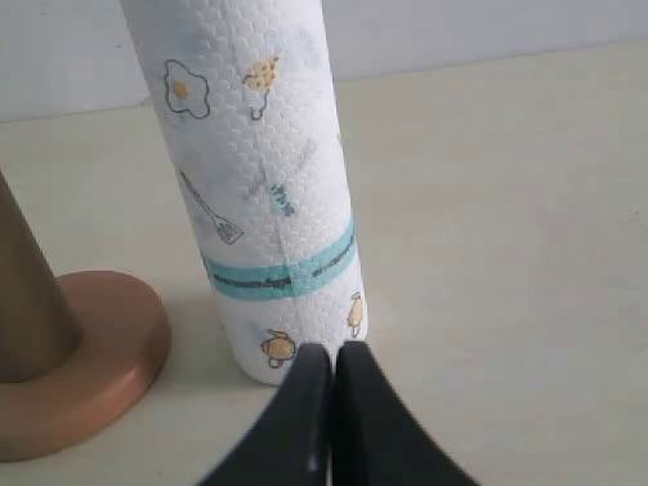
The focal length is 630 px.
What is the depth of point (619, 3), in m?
0.641
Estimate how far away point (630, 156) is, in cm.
48.6
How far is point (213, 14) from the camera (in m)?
0.236
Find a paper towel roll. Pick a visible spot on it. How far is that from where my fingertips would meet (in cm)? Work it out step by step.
Where the fingertips would meet: at (334, 386), depth: about 12.0 cm
Paper towel roll: at (224, 13), depth: about 23.6 cm
Ahead = object depth - fingertip depth = 23.6 - 12.0 = 11.6 cm
Right of the fingertips: about -4.1 cm
Down from the fingertips: about -10.8 cm
Straight-line distance = sqrt(ahead^2 + right^2 + down^2) = sqrt(11.6^2 + (-4.1)^2 + (-10.8)^2) = 16.4 cm
